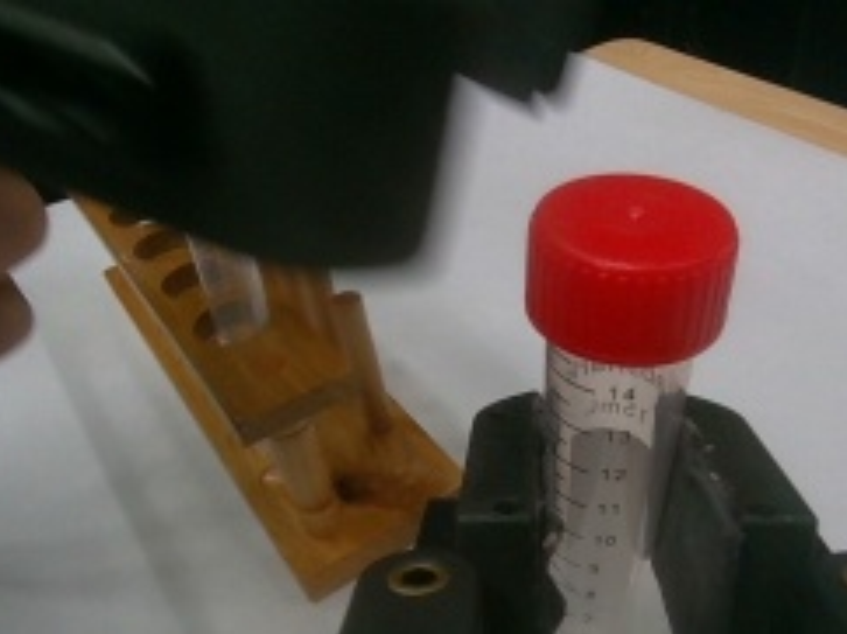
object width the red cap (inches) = 0.7
